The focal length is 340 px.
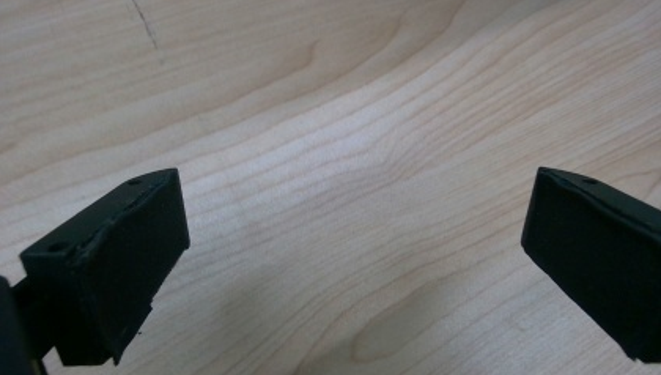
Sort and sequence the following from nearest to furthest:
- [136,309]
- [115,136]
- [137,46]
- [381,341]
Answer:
1. [136,309]
2. [381,341]
3. [115,136]
4. [137,46]

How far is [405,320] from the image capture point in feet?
0.367

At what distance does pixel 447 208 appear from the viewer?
0.430 ft

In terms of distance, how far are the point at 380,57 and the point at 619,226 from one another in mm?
126

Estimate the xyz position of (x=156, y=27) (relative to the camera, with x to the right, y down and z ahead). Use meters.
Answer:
(-0.084, -0.078, 0.163)

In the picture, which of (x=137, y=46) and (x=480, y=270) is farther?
(x=137, y=46)

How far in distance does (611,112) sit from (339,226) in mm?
142

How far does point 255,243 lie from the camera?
0.120 metres

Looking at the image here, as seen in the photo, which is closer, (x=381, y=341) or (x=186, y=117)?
(x=381, y=341)

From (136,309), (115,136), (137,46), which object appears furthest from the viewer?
(137,46)

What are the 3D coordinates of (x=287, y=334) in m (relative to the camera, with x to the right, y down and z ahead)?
(-0.014, 0.047, 0.108)

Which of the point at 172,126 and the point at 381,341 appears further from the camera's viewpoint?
the point at 172,126

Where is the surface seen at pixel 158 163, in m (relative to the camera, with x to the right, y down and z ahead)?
(-0.067, -0.009, 0.131)

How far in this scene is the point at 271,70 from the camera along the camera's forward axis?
0.156 m

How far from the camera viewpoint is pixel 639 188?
14.1 centimetres

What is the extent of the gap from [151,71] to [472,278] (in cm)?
15.8

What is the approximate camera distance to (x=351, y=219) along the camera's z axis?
0.126 m

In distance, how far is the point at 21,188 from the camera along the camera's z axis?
0.122 meters

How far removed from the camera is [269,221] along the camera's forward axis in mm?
124

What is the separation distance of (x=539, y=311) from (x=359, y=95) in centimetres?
10.9

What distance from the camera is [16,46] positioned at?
0.152m

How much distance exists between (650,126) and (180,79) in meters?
0.215

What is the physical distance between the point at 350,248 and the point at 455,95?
89mm
